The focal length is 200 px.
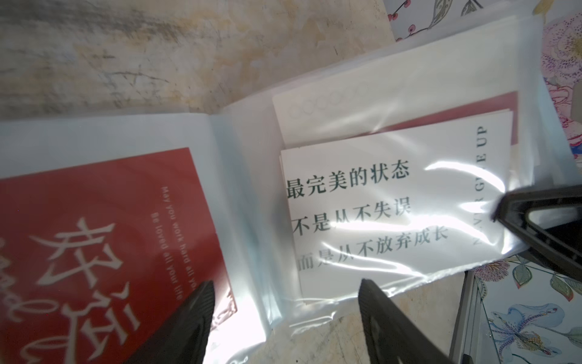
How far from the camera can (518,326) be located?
49.0cm

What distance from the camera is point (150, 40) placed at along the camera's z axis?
12.5 cm

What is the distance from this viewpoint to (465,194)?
120 mm

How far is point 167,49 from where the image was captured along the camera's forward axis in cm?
13.0

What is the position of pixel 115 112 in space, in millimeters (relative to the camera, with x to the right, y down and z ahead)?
(-92, -32, 108)

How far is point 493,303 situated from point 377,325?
0.689 m

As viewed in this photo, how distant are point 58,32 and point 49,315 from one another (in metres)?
0.118

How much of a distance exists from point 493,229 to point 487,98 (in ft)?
0.245

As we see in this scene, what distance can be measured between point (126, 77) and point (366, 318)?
168 millimetres

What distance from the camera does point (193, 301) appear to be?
0.078 m

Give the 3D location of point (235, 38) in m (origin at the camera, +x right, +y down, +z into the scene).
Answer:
(-0.043, -0.106, 0.166)

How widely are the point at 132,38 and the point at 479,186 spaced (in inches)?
8.58

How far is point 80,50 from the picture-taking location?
10.3 cm

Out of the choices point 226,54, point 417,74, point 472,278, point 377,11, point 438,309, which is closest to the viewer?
point 417,74

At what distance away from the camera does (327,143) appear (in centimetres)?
11.5

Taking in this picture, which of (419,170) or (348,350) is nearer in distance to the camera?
(419,170)

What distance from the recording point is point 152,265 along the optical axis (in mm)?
96

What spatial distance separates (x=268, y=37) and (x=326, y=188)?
0.499 feet

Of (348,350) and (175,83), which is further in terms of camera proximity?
(348,350)

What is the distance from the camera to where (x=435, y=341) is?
0.308 metres

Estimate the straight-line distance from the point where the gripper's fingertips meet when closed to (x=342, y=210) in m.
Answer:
0.053

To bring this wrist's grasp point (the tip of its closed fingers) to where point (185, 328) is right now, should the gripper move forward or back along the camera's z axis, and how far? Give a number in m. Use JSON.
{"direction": "back", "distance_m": 0.025}

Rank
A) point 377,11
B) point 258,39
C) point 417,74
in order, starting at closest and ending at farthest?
point 417,74 < point 258,39 < point 377,11

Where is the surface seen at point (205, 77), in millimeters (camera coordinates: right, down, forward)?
(-59, -66, 143)

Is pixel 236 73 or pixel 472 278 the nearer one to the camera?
pixel 236 73

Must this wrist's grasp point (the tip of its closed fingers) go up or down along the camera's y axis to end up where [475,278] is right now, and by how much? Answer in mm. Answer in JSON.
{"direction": "down", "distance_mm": 190}

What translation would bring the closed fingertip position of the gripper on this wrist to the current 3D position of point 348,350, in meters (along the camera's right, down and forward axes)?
(0.055, 0.099, 0.093)
